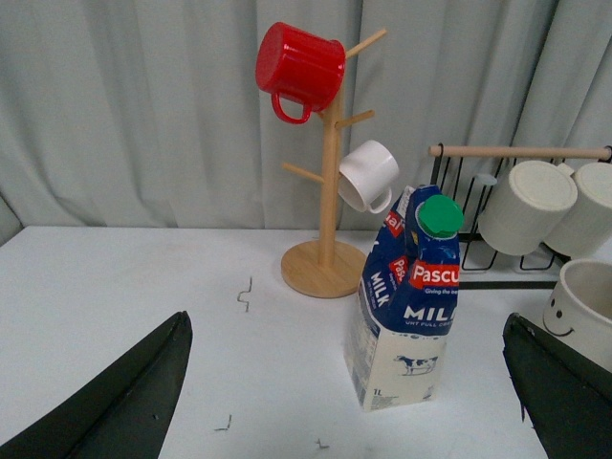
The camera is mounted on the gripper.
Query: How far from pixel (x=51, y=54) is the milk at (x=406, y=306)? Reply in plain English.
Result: Measured in 3D, the distance from the milk at (x=406, y=306) to pixel (x=51, y=54) is 50.5 centimeters.
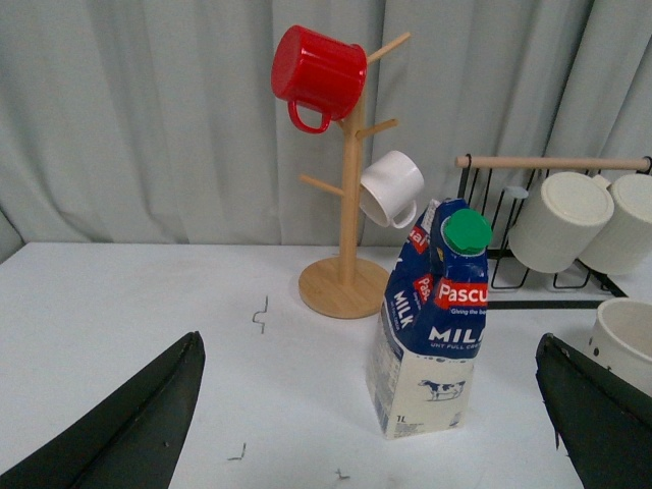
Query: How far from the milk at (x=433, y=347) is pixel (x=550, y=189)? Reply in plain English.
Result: Measured in 3D, the distance from pixel (x=550, y=189) to the milk at (x=433, y=347) is 26.2 centimeters.
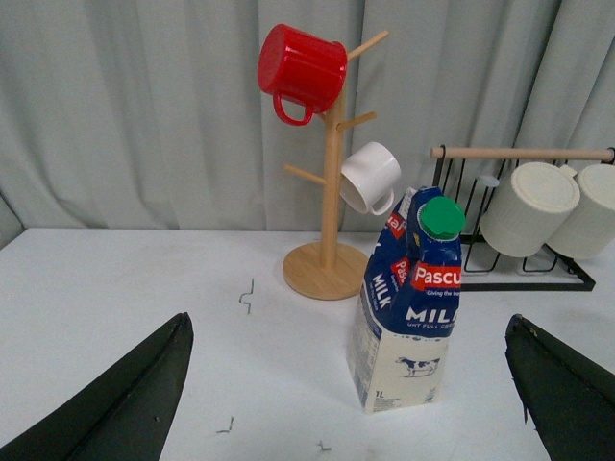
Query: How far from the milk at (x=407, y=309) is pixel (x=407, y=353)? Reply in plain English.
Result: Measured in 3D, the distance from pixel (x=407, y=353) to the milk at (x=407, y=309) is 5.2 centimeters.
